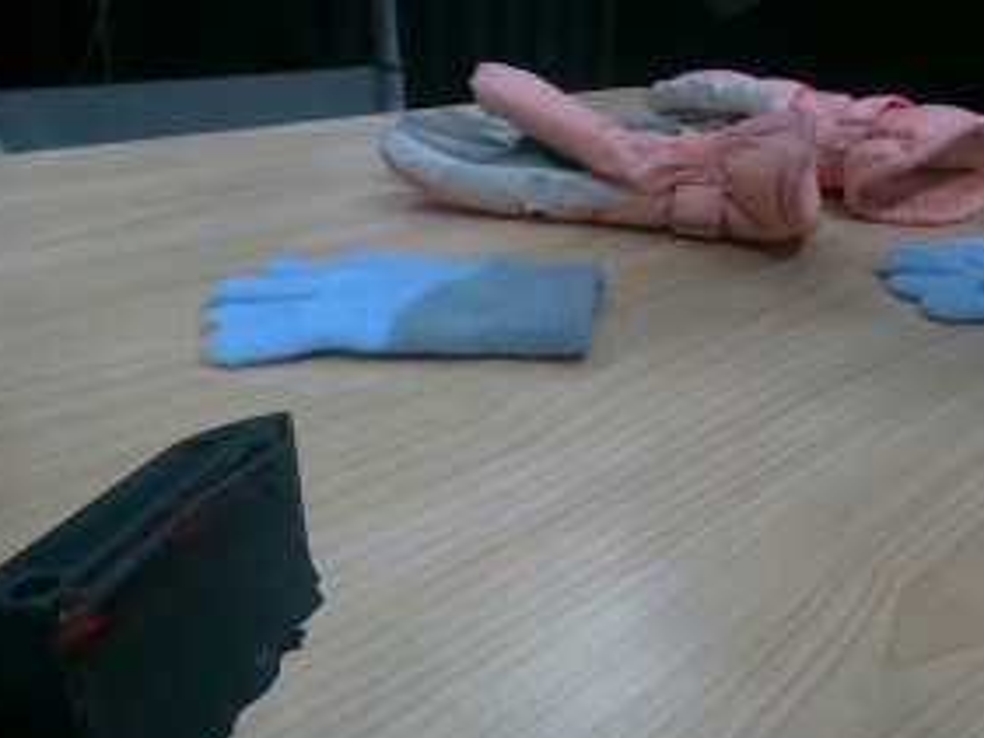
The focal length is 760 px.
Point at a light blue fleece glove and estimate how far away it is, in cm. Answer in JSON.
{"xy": [379, 302], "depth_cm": 26.3}
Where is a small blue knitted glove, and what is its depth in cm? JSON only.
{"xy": [975, 278], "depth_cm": 32.6}
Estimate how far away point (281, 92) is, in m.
1.409
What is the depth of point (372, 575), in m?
0.172
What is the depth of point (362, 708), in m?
0.144
